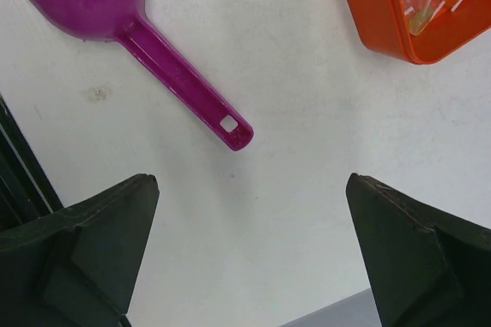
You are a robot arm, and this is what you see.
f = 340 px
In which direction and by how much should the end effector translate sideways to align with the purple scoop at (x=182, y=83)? left 1.9in
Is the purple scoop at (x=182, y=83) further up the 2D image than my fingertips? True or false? true
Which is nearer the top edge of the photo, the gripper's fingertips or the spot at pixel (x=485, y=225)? the gripper's fingertips
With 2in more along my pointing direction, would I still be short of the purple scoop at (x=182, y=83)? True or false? true
